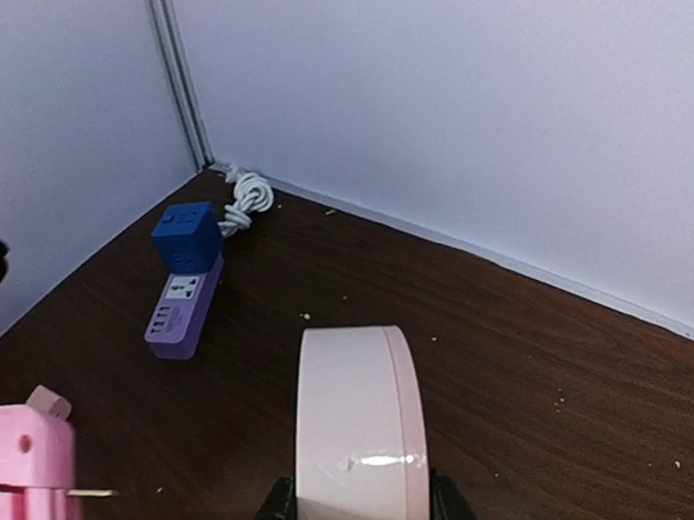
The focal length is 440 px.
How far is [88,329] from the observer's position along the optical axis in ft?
1.578

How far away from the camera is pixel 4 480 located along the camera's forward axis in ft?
0.303

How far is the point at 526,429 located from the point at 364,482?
0.329m

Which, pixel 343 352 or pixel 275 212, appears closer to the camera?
pixel 343 352

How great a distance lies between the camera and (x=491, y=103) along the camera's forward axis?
1.385 ft

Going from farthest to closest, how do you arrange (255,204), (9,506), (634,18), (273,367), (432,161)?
(255,204) > (432,161) > (273,367) > (634,18) > (9,506)

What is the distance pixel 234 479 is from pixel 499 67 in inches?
18.26

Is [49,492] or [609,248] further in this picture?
[609,248]

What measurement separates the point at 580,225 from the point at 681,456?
272mm

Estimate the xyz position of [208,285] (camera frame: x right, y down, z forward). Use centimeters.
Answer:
(-16.2, 3.0, 49.4)

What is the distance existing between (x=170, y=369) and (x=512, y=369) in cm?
35.3

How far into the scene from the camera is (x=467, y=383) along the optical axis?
1.286 feet

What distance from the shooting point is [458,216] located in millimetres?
535

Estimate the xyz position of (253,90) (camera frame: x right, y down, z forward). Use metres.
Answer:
(-0.139, -0.253, 0.608)

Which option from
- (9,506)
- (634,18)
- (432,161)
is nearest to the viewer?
(9,506)

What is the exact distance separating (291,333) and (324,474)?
381mm

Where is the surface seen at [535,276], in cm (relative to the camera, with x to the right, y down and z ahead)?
(22.3, 1.9, 48.4)

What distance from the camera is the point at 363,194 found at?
2.000 feet

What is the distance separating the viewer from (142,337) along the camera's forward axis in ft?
1.530

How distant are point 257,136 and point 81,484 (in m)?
0.545

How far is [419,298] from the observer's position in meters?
0.476

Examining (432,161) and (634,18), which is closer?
(634,18)

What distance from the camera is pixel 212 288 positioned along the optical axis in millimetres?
502
